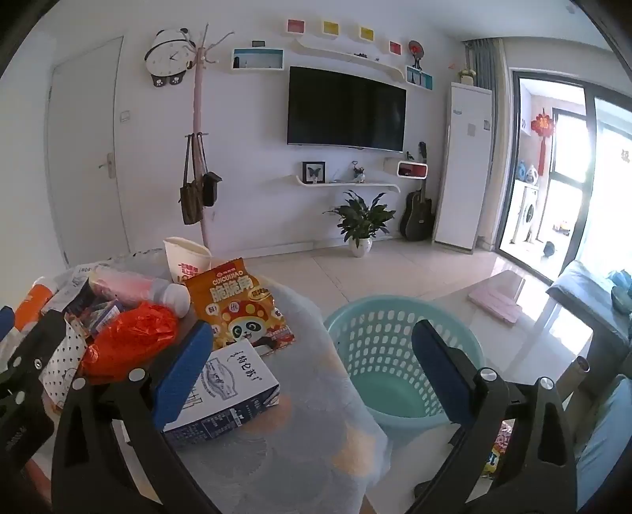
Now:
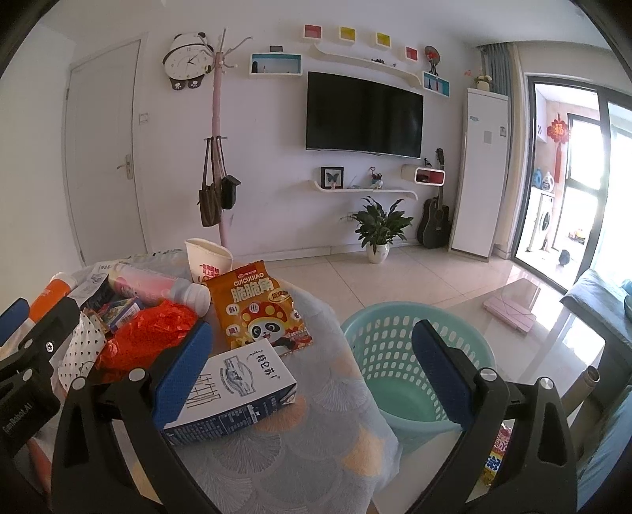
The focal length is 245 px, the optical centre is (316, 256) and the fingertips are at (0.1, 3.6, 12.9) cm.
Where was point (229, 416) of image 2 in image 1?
[212, 420]
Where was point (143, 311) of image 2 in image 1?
[122, 314]
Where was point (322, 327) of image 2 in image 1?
[305, 324]
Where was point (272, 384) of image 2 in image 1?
[254, 386]
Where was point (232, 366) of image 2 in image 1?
[213, 368]
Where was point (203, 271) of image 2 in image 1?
[182, 270]
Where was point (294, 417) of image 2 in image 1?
[279, 418]
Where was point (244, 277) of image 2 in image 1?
[223, 275]
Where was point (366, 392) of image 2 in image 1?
[352, 390]
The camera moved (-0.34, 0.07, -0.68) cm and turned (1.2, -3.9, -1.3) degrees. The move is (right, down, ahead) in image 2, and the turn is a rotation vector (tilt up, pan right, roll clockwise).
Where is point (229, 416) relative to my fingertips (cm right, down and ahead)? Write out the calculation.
Same point in image 1: (212, 420)
Lens distortion: too large to triangulate
Depth ≈ 13.0 cm
Right of the camera ≈ -5.8 cm
Down from the camera ≈ 10.6 cm
From the fingertips = (right, down, depth) - fingertips = (-5.8, 10.6, 13.0) - (0.1, 3.6, 12.9) = (-5.9, 7.0, 0.1) cm
Between the fingers? no
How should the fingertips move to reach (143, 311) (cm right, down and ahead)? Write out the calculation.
Same point in image 1: (122, 314)
Lens distortion: too large to triangulate
Depth ≈ 18.1 cm
Right of the camera ≈ -16.1 cm
Down from the camera ≈ 5.1 cm
From the fingertips = (right, down, depth) - fingertips = (-16.1, 5.1, 18.1) - (0.1, 3.6, 12.9) = (-16.2, 1.5, 5.2) cm
Between the fingers? no
